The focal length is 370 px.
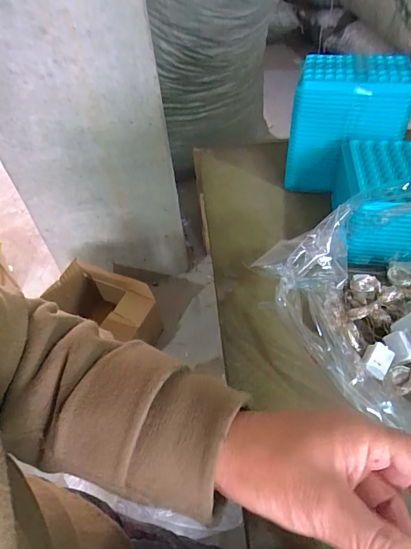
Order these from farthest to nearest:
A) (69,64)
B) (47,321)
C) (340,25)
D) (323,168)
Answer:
(340,25)
(69,64)
(323,168)
(47,321)

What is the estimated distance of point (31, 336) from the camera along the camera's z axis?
10.30 inches

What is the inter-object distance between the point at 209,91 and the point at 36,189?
2.215 ft

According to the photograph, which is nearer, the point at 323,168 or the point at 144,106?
the point at 323,168

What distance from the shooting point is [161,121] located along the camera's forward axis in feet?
3.065

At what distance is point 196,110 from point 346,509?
1.395m

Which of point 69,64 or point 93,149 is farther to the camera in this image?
point 93,149

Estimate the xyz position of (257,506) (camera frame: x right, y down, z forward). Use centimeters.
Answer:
(2.7, 11.8, 18.4)

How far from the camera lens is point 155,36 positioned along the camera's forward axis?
1.090 metres

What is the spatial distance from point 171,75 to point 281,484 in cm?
127.7

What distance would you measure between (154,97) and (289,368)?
2.536ft

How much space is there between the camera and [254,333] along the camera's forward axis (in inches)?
14.24

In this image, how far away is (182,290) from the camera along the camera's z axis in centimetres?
132.7

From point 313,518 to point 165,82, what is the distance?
4.288ft

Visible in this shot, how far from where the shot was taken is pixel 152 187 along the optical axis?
107.1cm

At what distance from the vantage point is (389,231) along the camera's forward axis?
0.364m

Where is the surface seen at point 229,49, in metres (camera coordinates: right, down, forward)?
(0.074, -0.683, 1.145)

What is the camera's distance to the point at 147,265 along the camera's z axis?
4.232 ft

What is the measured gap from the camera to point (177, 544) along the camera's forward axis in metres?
0.389

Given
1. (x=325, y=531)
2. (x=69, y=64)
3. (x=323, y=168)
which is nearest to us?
(x=325, y=531)

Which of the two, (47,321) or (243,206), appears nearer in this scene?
(47,321)

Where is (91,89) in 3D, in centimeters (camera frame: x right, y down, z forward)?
(-25.5, -41.4, 84.0)

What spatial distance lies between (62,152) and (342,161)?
29.78 inches
